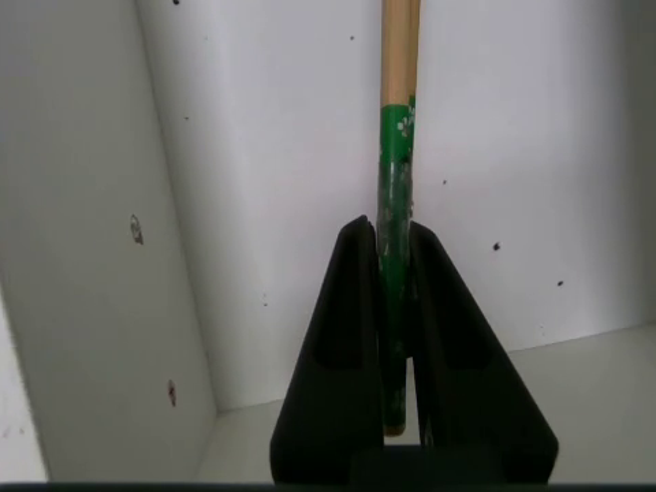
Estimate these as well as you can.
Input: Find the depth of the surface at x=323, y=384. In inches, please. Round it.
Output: Close to 3 in.
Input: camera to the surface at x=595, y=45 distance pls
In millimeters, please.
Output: It's roughly 208 mm from the lens.
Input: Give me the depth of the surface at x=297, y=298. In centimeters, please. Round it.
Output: Looks like 21 cm.
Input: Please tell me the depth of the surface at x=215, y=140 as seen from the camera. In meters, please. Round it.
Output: The camera is 0.20 m from the surface at x=215, y=140.
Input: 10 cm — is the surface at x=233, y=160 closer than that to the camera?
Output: No.
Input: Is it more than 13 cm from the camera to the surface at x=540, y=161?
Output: Yes.
